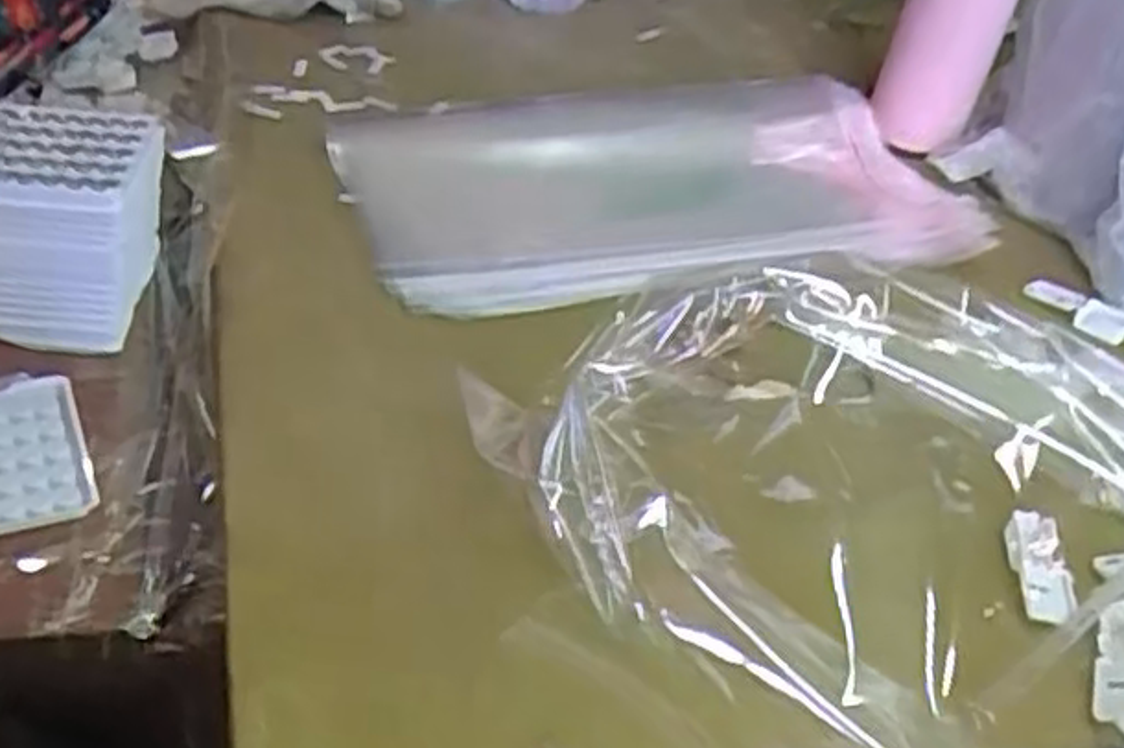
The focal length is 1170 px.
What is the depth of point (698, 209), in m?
0.662
